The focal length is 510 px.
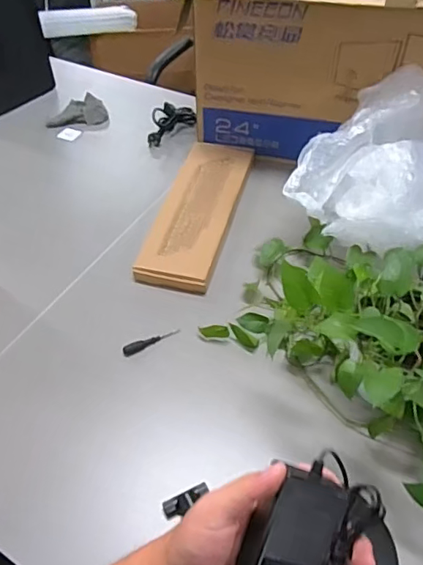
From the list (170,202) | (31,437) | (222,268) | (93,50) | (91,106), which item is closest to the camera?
(31,437)

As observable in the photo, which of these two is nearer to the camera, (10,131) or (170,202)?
(170,202)

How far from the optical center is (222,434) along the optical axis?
0.869 metres

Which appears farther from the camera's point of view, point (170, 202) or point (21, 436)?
point (170, 202)

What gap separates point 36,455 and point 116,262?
1.359ft

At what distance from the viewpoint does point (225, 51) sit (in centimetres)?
115.4

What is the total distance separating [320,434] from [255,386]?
0.135 metres

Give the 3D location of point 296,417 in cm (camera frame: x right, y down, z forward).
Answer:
(14.1, 22.3, 84.5)

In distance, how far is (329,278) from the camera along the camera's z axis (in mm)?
731

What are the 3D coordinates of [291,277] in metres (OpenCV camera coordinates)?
(0.101, -0.006, 0.660)

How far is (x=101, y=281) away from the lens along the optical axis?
1.011m

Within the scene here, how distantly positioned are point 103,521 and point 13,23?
1265 millimetres

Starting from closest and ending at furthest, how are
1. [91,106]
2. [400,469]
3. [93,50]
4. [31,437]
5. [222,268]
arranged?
[400,469]
[31,437]
[222,268]
[91,106]
[93,50]

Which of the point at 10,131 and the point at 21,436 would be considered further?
the point at 10,131

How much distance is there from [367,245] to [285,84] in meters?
0.439

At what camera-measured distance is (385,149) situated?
960 millimetres

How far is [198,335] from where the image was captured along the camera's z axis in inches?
37.12

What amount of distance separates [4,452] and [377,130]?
883 millimetres

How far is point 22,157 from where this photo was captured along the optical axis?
1.479 m

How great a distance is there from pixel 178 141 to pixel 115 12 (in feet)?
3.747

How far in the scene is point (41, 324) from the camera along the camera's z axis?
92.5cm

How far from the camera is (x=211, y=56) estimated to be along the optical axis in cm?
116.6

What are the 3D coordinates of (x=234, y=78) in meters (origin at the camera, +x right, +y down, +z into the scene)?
(0.050, -0.455, 1.196)
